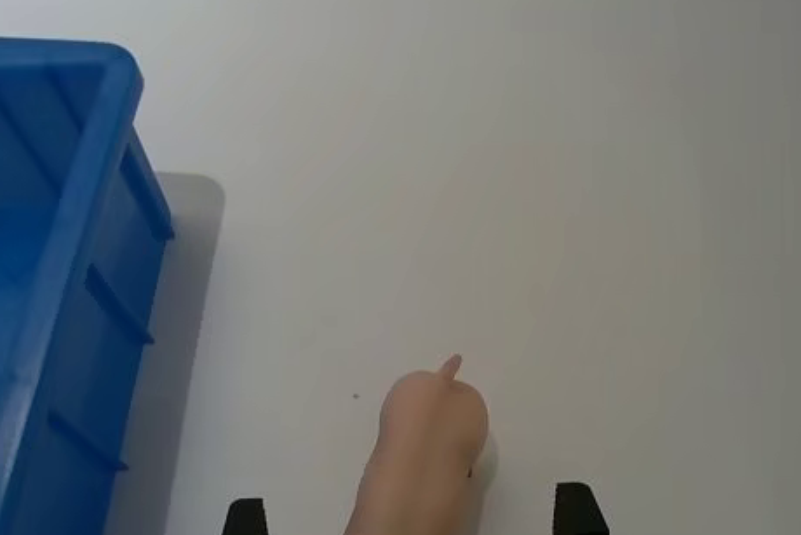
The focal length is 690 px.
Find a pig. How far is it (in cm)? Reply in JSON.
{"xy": [434, 424], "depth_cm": 18.1}
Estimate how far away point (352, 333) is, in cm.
24.7
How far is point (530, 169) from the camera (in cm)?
28.0
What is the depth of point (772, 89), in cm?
29.4
